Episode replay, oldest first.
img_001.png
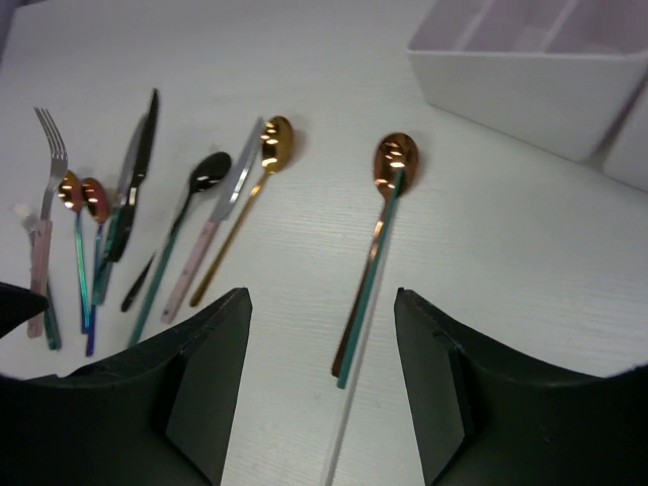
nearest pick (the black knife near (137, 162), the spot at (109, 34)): The black knife near (137, 162)
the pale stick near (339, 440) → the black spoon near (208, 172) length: 284 mm
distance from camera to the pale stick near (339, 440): 319 mm
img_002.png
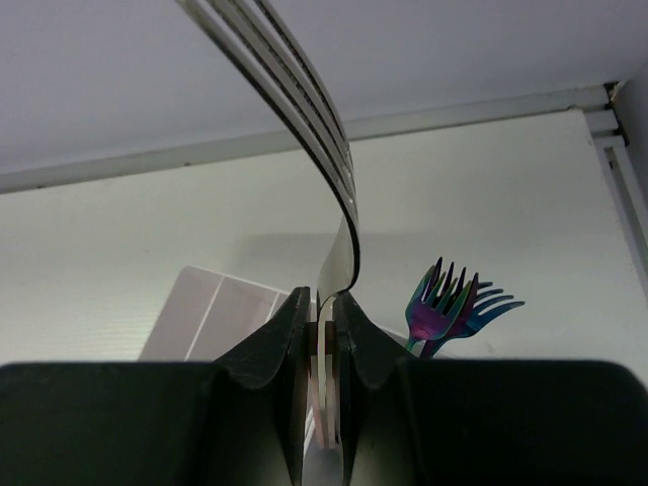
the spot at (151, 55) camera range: 326 mm
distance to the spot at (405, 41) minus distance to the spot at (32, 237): -99 mm
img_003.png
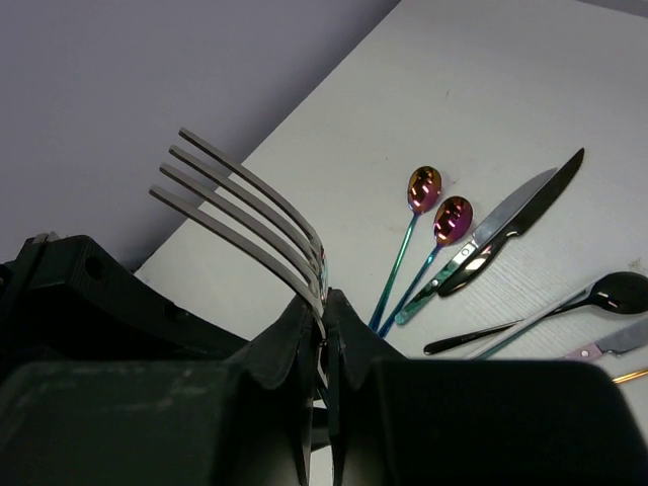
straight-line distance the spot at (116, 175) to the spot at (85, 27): 191 mm
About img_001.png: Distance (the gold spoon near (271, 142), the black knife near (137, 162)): 196 mm
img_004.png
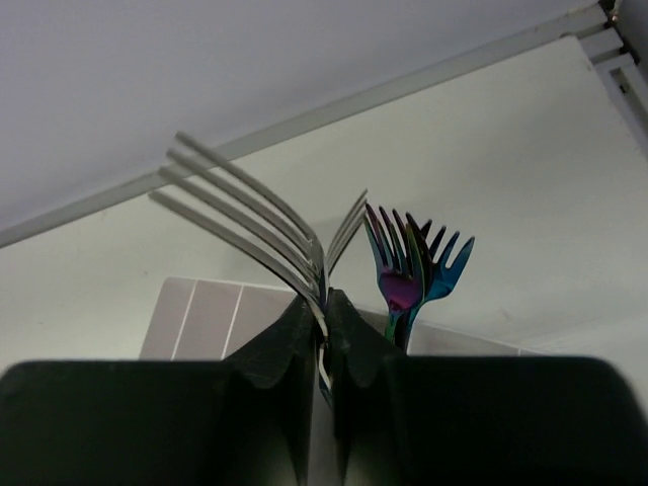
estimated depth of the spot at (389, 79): 384 mm
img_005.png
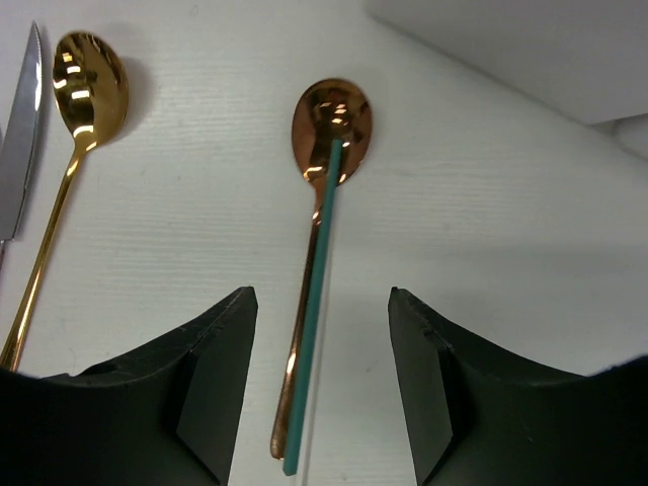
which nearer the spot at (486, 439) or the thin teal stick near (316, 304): The spot at (486, 439)
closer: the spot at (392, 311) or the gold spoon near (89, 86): The spot at (392, 311)
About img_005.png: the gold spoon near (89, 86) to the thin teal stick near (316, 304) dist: 153 mm
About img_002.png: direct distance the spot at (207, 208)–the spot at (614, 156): 396 mm
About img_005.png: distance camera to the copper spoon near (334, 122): 186 mm
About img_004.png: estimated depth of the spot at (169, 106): 370 mm
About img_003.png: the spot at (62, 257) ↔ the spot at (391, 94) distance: 507 mm
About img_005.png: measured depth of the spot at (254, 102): 206 mm
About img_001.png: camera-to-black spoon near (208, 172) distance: 415 mm
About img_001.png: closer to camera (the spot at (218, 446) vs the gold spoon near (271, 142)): The spot at (218, 446)
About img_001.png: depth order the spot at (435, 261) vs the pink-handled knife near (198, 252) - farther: The pink-handled knife near (198, 252)
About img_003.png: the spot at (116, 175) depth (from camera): 559 mm
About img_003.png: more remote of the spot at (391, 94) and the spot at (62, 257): The spot at (391, 94)
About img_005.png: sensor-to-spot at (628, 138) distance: 198 mm
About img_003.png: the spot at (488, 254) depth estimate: 409 mm
